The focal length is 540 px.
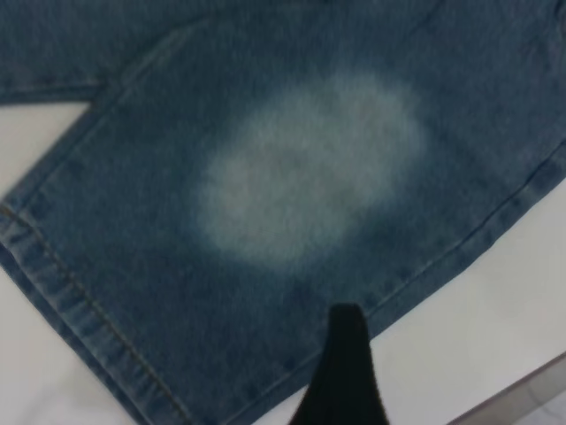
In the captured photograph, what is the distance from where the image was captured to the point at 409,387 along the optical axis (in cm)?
31.8

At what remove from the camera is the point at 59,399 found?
0.28m

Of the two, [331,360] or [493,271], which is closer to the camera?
[331,360]

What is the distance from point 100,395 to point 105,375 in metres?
0.01

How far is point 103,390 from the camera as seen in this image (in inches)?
11.18

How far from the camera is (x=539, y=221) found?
35.0 centimetres

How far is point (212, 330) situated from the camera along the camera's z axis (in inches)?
11.39

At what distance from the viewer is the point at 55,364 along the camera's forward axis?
0.922 ft

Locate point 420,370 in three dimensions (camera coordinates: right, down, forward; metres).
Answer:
(0.078, 0.090, 0.321)

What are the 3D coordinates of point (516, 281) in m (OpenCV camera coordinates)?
(0.142, 0.040, 0.342)

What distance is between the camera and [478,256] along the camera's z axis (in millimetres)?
335

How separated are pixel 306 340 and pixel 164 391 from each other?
0.08 metres

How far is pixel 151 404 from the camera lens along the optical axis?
10.83 inches

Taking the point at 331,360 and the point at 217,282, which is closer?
the point at 331,360

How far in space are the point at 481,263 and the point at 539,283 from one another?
41 mm

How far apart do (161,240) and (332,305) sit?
0.331 ft

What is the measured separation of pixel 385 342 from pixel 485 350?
64 mm

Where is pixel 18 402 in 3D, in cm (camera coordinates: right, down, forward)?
(-13.6, 9.3, 27.5)

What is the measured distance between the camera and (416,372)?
1.051ft

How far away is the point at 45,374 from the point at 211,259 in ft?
0.33
